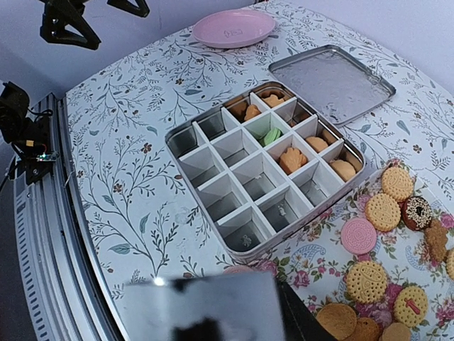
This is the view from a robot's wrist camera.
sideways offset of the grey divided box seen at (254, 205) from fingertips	2.5cm to the right
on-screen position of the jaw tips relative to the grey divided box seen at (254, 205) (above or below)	below
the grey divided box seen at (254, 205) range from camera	23.4cm
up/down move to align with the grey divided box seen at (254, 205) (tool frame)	4.5cm down
